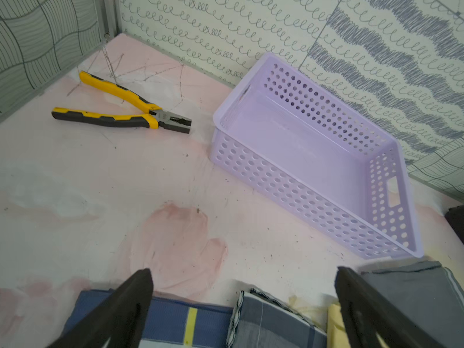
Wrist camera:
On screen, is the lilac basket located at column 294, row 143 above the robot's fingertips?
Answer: Yes.
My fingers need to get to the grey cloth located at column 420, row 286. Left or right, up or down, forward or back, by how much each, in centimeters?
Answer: 29.6 cm right, then 22.5 cm down, then 14.7 cm forward.
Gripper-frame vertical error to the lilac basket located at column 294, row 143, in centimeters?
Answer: 5.0 cm down.
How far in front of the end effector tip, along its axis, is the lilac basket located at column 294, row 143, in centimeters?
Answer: 32.7 cm.
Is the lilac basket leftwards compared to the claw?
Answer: No.
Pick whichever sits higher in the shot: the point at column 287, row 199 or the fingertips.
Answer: The point at column 287, row 199.
